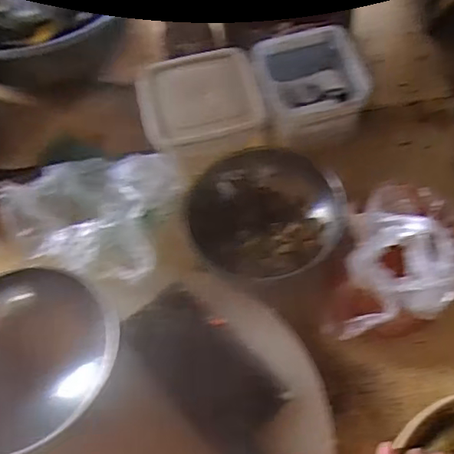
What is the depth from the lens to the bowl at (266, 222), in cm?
62.5
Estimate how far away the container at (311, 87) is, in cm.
68.9
